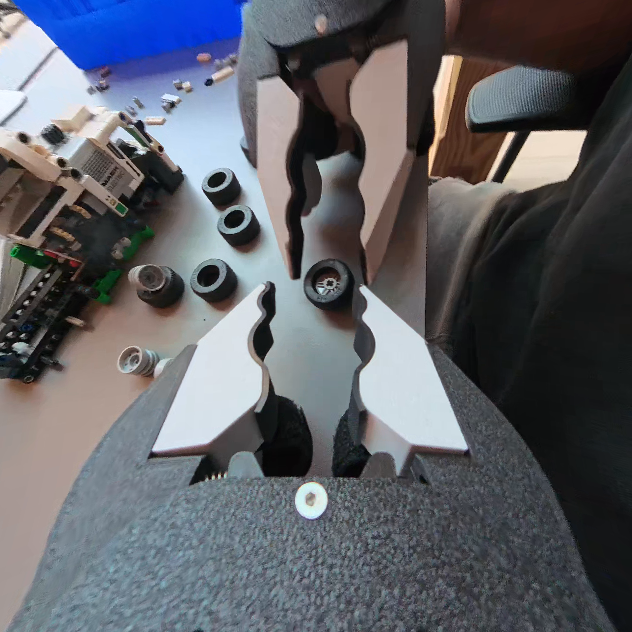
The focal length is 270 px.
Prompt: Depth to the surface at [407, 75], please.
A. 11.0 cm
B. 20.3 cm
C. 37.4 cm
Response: A

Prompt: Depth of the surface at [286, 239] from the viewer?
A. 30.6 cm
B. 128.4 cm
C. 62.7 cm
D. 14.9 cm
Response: D

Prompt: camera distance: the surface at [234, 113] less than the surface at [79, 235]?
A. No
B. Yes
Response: A

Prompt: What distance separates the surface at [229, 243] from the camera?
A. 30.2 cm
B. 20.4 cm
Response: B

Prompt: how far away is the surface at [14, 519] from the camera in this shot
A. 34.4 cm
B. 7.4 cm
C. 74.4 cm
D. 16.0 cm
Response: D

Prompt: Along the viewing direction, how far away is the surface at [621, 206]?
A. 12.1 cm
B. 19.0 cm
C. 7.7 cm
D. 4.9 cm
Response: A

